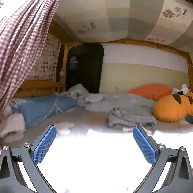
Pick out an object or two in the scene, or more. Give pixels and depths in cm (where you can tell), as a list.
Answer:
- blue pillow (45, 108): 50.7 cm
- checked curtain (5, 62)

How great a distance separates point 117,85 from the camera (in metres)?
1.140

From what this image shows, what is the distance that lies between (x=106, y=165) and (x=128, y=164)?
0.062 metres

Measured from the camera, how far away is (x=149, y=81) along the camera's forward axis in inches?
40.93

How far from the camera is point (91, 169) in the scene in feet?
0.583

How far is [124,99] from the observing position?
2.824 feet

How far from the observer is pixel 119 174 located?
159mm

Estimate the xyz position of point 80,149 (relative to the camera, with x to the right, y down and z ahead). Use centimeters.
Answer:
(-5.1, 17.4, 25.9)

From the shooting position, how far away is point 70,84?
1.224m

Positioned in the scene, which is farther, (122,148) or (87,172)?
(122,148)

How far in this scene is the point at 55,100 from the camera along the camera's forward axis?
664 millimetres

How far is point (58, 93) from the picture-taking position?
3.740 feet

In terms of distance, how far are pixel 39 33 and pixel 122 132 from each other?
1.688ft

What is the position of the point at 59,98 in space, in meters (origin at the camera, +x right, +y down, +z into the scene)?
(-0.330, 0.011, 0.759)

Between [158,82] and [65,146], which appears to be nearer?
[65,146]

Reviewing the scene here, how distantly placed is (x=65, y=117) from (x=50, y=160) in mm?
383

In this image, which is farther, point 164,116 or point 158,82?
point 158,82

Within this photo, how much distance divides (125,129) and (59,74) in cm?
109.7
